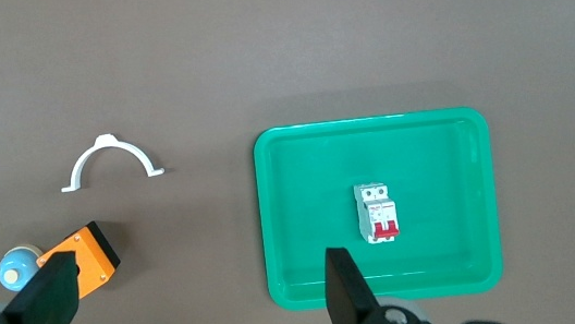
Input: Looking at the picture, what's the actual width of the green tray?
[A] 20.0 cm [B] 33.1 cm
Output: B
